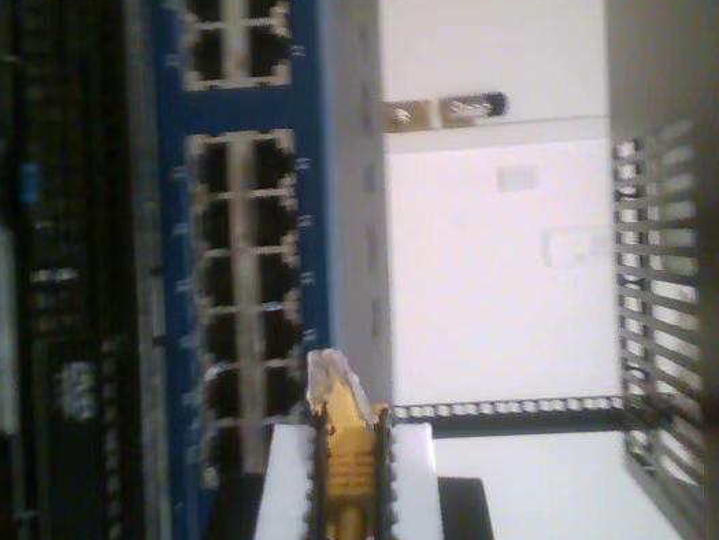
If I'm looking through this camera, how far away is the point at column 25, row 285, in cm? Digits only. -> 19.8
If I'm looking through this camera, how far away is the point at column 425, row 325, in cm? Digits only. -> 99.9
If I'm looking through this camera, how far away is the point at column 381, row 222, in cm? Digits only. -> 36.6
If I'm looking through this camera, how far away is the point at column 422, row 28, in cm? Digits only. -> 98.5
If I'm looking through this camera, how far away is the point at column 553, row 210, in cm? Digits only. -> 98.1
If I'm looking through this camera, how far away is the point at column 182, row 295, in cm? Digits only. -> 20.7
